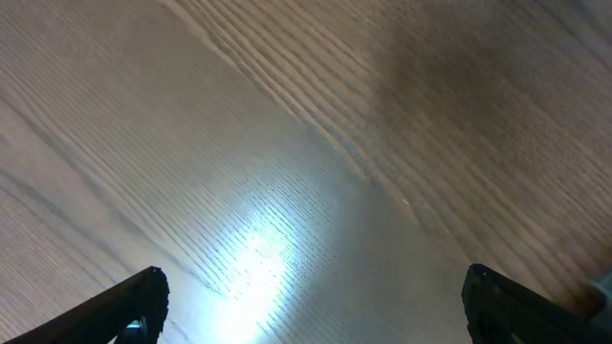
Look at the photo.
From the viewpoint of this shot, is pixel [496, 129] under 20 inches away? yep
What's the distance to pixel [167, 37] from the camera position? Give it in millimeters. 299 millimeters
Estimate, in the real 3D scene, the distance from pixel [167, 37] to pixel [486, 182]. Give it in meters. 0.32 meters
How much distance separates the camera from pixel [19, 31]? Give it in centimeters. 32 centimeters
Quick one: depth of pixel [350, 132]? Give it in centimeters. 28 centimeters
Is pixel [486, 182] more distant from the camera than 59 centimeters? nope
